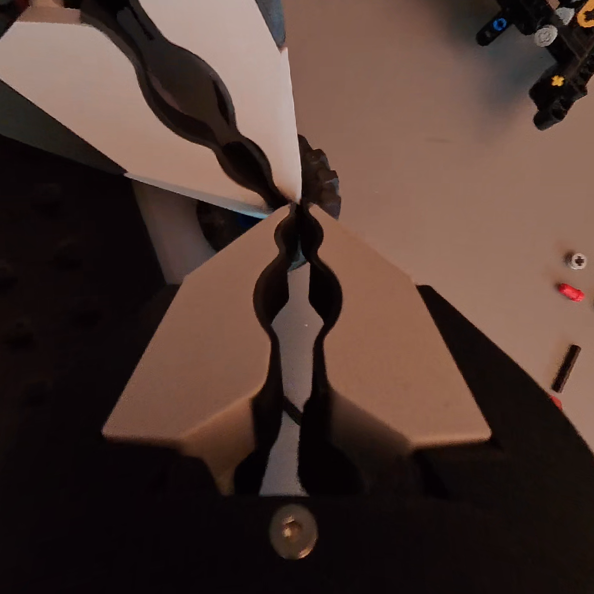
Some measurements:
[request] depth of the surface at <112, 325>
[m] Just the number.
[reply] 0.150
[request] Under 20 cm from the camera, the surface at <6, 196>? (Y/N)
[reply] Y
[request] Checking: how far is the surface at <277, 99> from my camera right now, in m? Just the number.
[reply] 0.115
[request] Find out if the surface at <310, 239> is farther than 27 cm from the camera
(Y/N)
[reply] N
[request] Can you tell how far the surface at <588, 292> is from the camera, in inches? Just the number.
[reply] 7.7
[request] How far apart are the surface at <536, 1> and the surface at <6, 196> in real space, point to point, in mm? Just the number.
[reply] 220
